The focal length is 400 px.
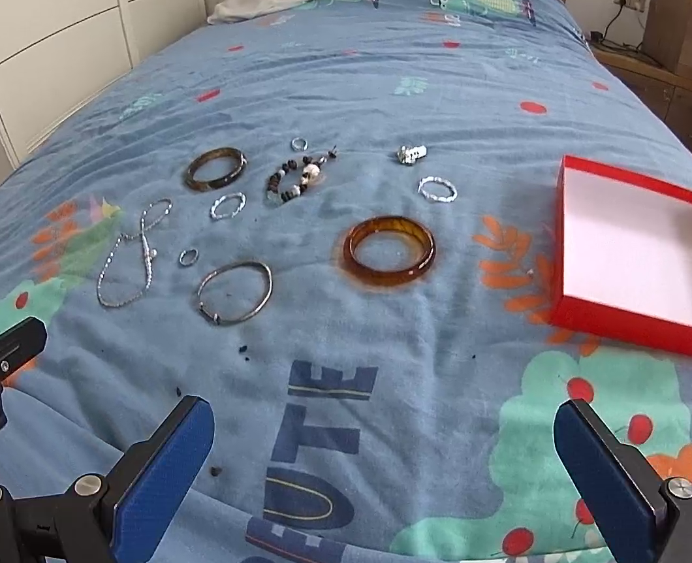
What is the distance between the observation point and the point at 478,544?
0.629 feet

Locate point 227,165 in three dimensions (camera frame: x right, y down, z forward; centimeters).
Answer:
(-14.5, -13.9, 45.8)

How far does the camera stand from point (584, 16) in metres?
1.341

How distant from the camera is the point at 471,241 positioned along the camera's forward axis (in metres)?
0.333

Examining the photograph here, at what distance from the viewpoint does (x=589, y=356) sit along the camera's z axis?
0.808 feet

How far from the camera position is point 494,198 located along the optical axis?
14.79 inches

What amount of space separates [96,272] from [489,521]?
41.0cm

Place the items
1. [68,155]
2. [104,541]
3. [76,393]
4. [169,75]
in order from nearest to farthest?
[104,541], [76,393], [68,155], [169,75]

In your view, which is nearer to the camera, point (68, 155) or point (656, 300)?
point (656, 300)

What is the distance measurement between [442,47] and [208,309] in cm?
78.8

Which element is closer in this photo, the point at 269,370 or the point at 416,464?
the point at 416,464

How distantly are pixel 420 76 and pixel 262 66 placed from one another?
0.320 metres

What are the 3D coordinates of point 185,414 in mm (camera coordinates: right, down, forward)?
(-42, 34, 95)

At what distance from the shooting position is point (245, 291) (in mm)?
327

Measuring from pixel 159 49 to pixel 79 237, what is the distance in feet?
5.255

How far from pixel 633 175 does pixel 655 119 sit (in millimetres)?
436

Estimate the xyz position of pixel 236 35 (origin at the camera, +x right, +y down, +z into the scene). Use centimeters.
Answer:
(-34.9, -74.1, 102.9)

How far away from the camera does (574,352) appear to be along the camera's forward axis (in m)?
0.252

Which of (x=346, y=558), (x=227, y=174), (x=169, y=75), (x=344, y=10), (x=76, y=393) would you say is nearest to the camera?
(x=346, y=558)

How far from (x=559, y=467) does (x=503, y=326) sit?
0.368 ft

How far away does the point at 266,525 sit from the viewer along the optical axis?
21.1 cm

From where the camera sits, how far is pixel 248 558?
20.0 cm

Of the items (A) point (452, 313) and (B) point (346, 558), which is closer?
(B) point (346, 558)
